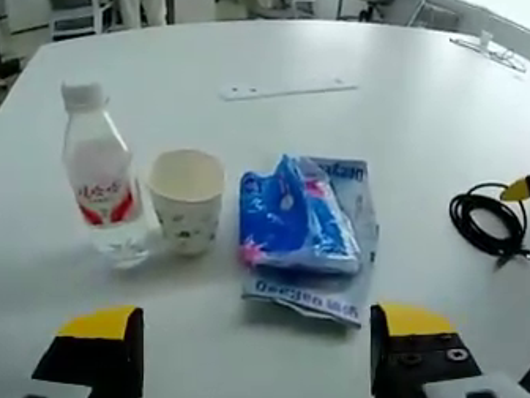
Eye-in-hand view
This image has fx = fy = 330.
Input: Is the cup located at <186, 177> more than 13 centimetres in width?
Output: no
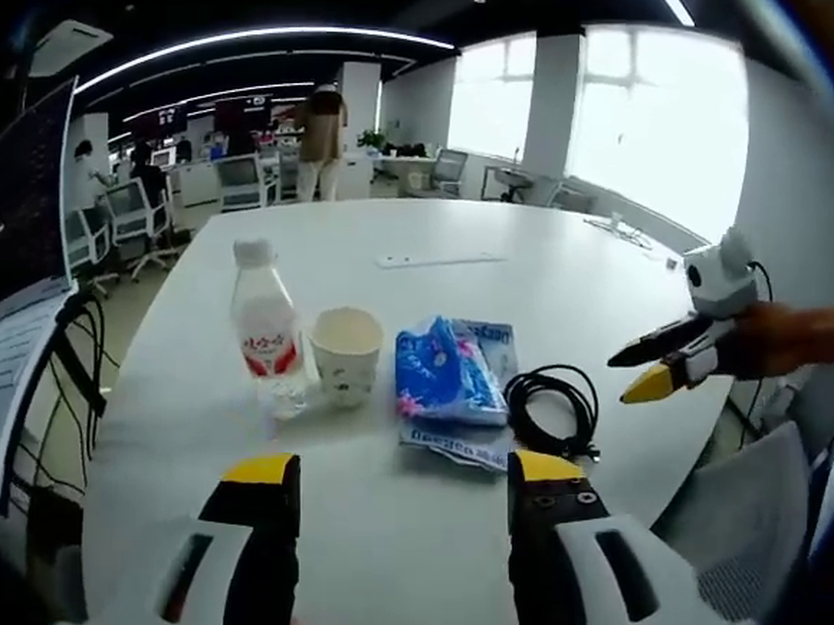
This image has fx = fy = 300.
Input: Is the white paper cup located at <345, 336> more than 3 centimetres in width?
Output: yes
